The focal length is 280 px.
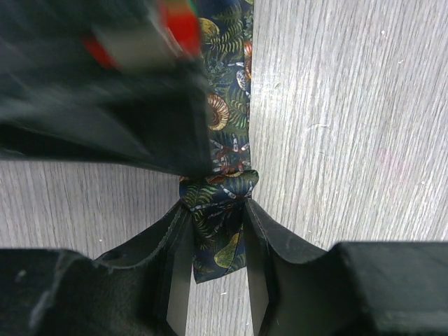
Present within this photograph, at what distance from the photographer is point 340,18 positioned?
0.133 metres

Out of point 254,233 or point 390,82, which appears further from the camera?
point 390,82

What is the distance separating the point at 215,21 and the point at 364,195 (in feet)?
0.424

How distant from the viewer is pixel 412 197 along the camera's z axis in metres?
0.170

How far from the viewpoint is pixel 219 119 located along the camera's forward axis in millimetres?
132

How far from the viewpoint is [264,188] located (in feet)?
0.520

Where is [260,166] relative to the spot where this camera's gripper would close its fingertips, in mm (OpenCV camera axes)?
(23, -20, 5)

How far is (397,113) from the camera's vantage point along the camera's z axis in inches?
5.97

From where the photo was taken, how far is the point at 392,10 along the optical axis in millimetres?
134

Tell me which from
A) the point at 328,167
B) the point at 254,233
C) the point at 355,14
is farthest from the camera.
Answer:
the point at 328,167

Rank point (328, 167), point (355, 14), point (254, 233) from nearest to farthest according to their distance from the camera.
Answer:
point (254, 233)
point (355, 14)
point (328, 167)

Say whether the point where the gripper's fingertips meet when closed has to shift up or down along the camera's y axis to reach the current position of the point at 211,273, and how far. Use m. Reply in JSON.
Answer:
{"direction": "down", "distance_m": 0.033}

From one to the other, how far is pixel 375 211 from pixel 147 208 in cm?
13.9

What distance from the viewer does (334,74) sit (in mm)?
141

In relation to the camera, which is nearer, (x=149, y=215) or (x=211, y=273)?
(x=211, y=273)

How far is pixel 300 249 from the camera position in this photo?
3.00 inches

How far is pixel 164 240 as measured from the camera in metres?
0.085

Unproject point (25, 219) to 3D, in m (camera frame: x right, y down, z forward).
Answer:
(-0.111, 0.027, 0.151)

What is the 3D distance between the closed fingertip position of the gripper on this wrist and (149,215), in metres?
0.041

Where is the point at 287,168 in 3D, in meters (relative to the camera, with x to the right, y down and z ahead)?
(0.035, -0.001, 0.156)

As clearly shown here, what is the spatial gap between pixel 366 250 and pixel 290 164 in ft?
0.406

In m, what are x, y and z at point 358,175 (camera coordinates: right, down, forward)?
(0.079, 0.003, 0.162)

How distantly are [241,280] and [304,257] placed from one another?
119 millimetres

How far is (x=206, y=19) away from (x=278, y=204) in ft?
0.342

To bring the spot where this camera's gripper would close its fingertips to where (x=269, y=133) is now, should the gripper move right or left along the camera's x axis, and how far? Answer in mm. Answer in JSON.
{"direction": "right", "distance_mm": 27}

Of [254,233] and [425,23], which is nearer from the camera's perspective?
[254,233]

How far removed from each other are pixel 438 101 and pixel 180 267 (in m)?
0.163
